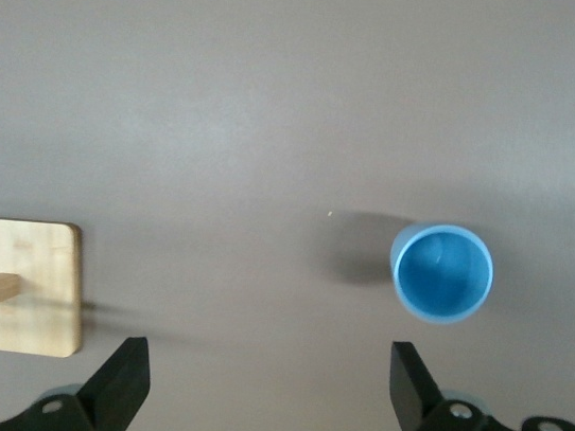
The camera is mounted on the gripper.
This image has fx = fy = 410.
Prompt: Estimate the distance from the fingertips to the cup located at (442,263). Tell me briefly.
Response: Something like 30.7 cm.

